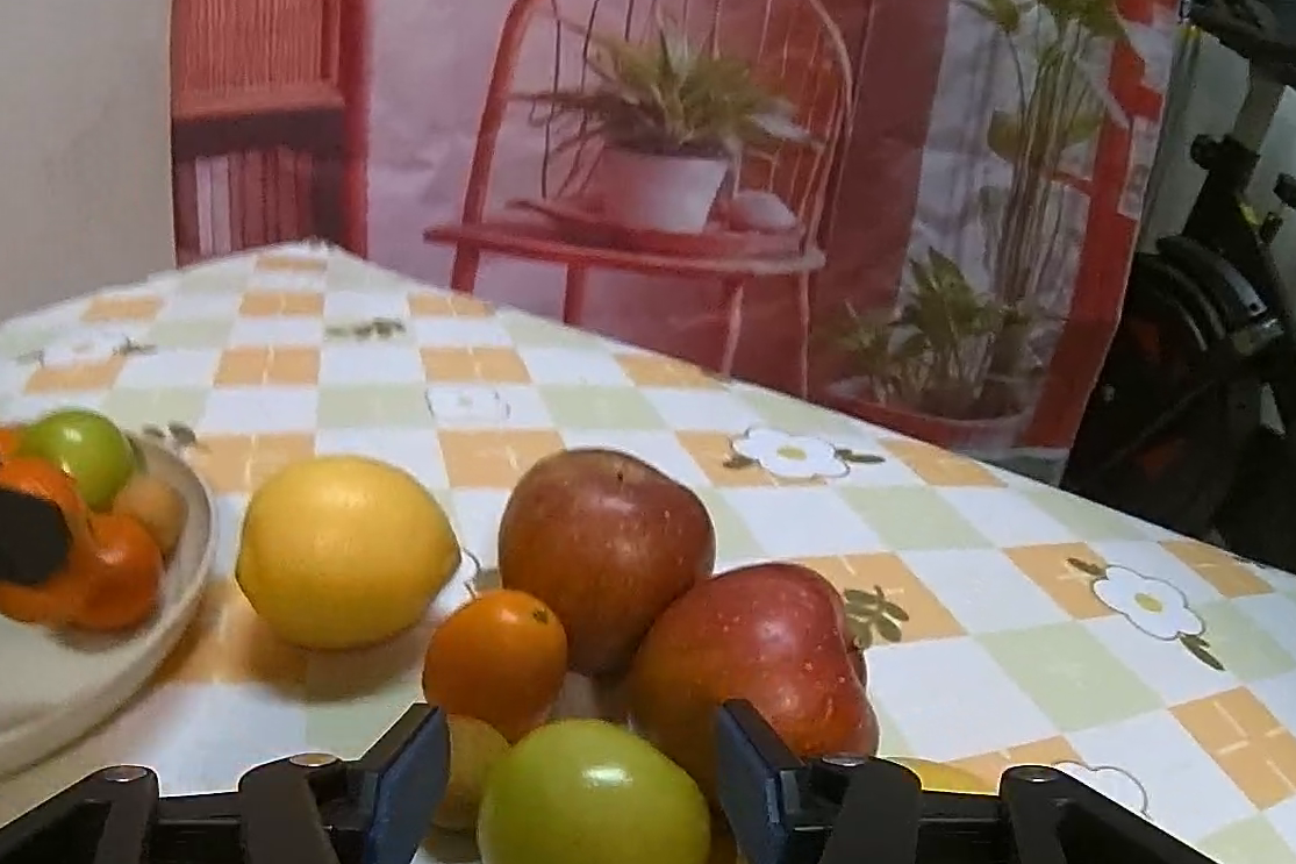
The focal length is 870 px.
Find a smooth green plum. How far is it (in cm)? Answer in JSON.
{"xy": [595, 840], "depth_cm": 15.6}
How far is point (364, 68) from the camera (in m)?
0.766
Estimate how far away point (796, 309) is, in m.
1.005
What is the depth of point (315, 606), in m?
0.222
